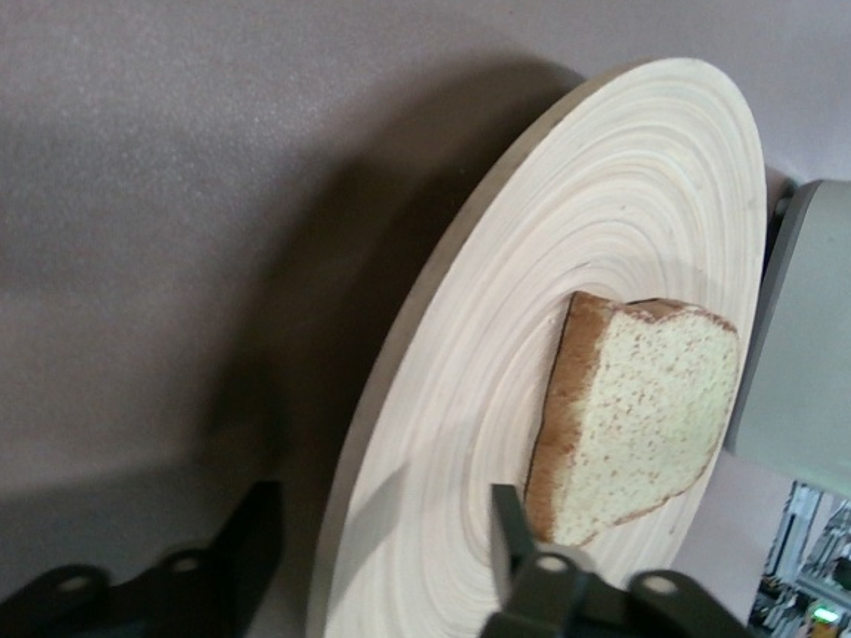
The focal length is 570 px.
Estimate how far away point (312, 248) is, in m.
0.15
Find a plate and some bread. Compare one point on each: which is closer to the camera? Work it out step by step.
Plate: at (630, 195), depth ≈ 21.5 cm
Bread: at (643, 380), depth ≈ 25.0 cm
Depths: 21.5 < 25.0
Closer: plate
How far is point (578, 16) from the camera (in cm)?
20.7
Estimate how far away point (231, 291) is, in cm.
13.6
